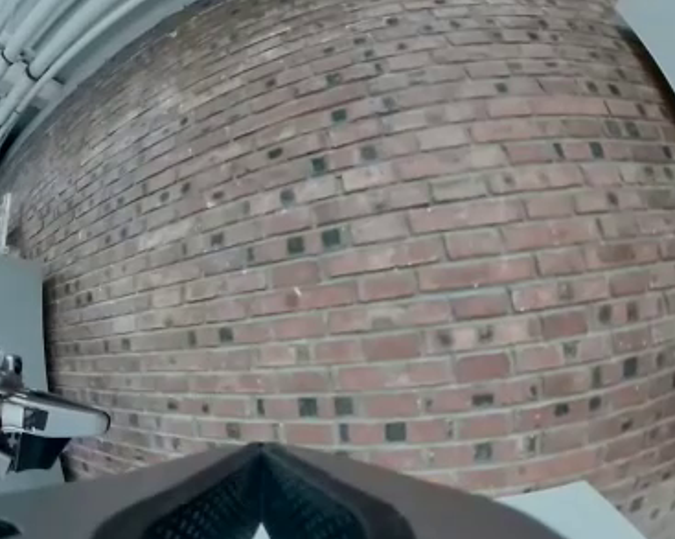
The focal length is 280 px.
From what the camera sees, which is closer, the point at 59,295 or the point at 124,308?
the point at 124,308

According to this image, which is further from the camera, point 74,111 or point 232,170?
point 74,111

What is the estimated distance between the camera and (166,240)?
671 mm

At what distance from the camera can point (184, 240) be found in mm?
660

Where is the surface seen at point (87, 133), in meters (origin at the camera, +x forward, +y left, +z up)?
(0.849, 1.024, 0.643)

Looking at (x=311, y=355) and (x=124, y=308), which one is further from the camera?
(x=124, y=308)

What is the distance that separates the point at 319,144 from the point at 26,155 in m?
1.867

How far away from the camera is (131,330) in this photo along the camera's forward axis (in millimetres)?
647

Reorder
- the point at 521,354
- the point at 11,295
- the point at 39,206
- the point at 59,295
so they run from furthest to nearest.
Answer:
the point at 39,206, the point at 59,295, the point at 11,295, the point at 521,354

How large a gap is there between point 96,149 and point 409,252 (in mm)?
1186

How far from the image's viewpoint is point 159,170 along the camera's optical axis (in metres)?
0.718

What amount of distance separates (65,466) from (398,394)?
4.401ft

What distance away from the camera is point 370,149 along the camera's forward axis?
0.619 metres

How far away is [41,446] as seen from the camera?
143 mm

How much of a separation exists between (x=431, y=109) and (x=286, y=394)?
719 mm

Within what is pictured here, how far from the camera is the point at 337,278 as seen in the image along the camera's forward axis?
584 millimetres

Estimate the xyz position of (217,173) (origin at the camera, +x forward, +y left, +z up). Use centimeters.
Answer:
(67.5, 30.2, 26.1)

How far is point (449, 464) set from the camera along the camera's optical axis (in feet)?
1.596

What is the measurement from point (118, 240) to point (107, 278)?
0.133 metres

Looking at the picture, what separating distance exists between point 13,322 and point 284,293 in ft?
3.211

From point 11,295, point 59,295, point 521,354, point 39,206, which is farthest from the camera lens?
point 39,206

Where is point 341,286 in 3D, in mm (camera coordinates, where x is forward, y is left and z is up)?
(578, -8, -34)

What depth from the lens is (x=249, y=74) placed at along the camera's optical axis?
71.8cm
